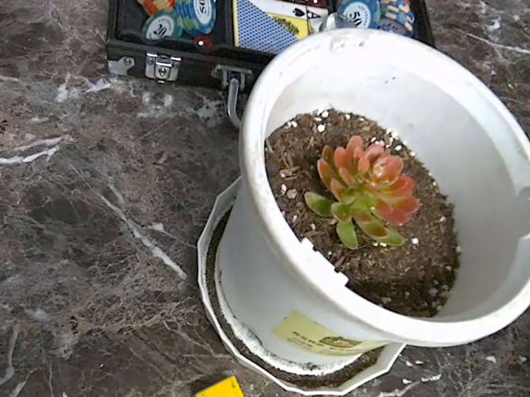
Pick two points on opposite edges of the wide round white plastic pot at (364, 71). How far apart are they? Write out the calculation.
Actual span ≈ 15.8 cm
Edge pixels: (345, 29), (402, 341)
Apparent span = √((402 - 345)² + (341 - 29)²) = 317 px
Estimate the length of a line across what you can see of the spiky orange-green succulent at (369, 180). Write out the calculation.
Actual span ≈ 5.5 cm
Edge pixels: (343, 243), (384, 147)
Apparent span = √((384 - 343)² + (243 - 147)²) = 104 px
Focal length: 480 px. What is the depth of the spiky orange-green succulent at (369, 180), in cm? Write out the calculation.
Distance from the camera = focal length · actual span / apparent span = 480 · 5.5 / 104 = 25.4 cm
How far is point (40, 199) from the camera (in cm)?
33.8
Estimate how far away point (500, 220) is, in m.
0.267
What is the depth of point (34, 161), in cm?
34.8
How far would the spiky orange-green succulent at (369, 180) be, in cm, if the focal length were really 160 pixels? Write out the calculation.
Distance from the camera = focal length · actual span / apparent span = 160 · 5.5 / 104 = 8.5 cm
